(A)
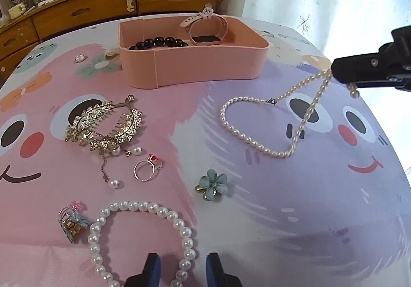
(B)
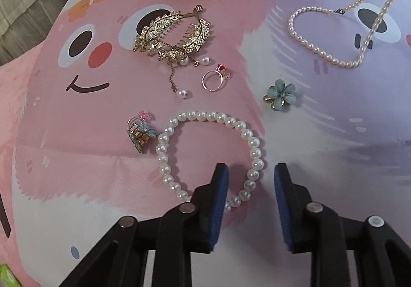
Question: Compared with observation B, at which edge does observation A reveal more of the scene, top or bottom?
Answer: Top.

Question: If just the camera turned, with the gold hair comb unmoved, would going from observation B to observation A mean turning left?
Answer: No.

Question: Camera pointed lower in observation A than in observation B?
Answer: No.

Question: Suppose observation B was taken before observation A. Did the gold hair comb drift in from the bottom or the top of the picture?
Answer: The top.

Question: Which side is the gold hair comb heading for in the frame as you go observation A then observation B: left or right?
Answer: Right.

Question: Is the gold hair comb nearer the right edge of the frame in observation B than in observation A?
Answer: Yes.

